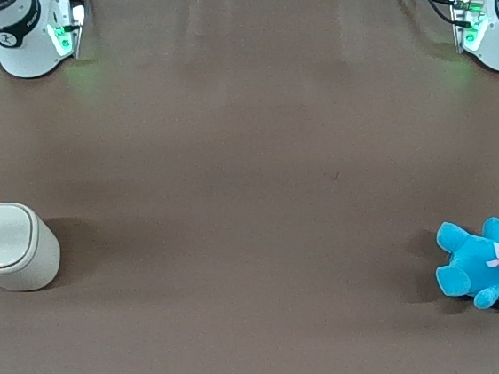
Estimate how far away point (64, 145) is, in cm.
123.5
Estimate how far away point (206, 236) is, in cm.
115.3
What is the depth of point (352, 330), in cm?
108.2
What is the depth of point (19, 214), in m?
1.02
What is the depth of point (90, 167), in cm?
121.2
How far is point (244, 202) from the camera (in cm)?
117.8
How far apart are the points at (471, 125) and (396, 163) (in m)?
0.19
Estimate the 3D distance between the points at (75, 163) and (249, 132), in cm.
36.7
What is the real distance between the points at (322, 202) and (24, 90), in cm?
70.2
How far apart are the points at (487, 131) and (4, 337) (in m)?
1.04
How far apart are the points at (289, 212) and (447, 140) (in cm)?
36.8
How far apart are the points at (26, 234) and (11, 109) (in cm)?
41.2
